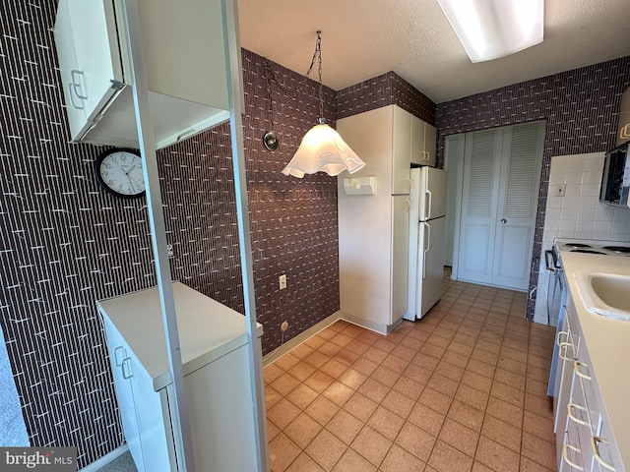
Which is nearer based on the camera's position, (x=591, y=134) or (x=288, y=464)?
(x=288, y=464)

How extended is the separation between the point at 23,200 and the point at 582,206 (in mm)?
3904

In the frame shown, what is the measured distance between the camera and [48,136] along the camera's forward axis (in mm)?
1192

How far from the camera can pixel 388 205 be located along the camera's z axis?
2439 millimetres

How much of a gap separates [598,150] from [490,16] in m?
1.79

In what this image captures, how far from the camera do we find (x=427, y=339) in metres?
2.53

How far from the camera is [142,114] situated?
0.69 metres

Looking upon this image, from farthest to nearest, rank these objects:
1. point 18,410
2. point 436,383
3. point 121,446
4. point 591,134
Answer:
point 591,134
point 436,383
point 121,446
point 18,410

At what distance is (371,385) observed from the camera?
196 cm

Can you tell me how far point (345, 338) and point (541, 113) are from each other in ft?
9.37

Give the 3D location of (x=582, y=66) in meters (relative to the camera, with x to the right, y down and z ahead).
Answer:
(2.28, -1.45, 2.27)

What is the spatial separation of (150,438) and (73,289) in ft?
2.60

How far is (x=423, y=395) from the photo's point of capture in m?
1.84

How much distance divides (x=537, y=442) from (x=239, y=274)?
204cm

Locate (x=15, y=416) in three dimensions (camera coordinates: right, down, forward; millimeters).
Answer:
(-1345, 811, 1197)

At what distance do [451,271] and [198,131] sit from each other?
4393 mm

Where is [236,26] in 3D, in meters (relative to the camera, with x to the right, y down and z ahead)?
(-0.25, -0.66, 0.84)

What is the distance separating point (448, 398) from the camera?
181 cm

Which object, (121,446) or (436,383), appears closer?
(121,446)

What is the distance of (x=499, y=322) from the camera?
2.82 m

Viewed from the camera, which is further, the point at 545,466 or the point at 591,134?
the point at 591,134

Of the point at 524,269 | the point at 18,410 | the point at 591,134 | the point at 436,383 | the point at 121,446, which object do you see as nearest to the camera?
the point at 18,410

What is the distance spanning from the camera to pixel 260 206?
6.83 feet
